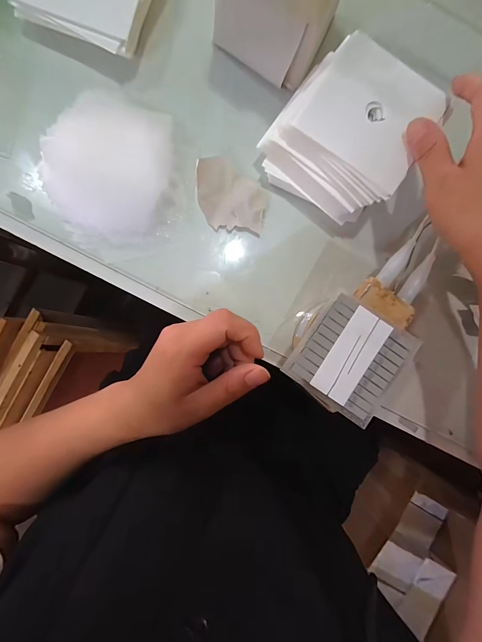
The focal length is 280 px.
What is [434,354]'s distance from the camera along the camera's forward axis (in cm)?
29.8

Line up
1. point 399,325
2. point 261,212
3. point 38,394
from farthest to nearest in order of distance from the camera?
1. point 38,394
2. point 261,212
3. point 399,325

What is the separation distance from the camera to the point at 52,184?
257 mm

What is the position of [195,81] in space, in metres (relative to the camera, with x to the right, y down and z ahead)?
(-0.045, -0.241, 0.286)

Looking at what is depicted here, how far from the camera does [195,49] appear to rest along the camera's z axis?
11.16 inches

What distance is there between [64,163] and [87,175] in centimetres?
2.0

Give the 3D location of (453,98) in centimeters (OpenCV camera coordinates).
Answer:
(17.4, -18.3, 23.4)

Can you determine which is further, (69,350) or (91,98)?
(69,350)

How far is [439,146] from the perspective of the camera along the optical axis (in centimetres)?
20.8

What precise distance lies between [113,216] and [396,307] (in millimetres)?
273

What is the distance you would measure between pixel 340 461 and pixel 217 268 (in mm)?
274

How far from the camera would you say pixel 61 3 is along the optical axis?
251 millimetres

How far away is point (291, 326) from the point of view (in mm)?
293

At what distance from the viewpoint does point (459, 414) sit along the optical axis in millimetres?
301

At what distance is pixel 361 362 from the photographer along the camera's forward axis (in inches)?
9.66

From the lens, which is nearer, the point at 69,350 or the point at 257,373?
the point at 257,373

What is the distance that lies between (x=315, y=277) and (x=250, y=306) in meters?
0.07

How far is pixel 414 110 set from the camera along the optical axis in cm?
22.7

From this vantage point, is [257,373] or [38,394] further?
[38,394]

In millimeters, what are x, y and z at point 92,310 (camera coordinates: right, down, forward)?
(-483, -36, 928)

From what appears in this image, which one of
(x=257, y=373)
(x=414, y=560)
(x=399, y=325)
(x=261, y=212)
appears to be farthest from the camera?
(x=414, y=560)

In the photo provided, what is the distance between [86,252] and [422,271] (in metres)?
0.31

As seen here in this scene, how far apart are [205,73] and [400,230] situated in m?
0.25
